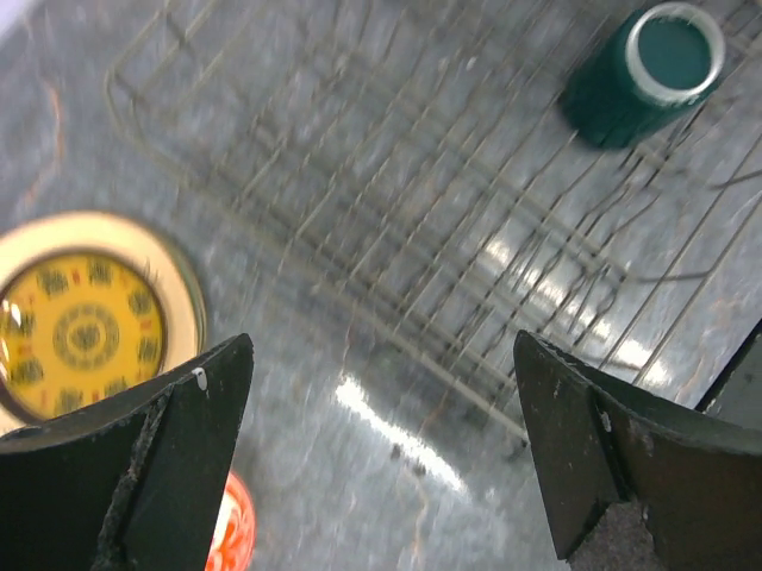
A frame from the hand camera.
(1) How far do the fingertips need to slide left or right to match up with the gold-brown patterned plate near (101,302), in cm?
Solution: Just about 23.7 cm left.
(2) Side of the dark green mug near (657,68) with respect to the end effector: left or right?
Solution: Should be right.
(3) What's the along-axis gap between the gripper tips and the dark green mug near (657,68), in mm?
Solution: I'd say 252 mm.
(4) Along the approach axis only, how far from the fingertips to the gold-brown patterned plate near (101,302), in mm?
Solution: Looks like 157 mm.
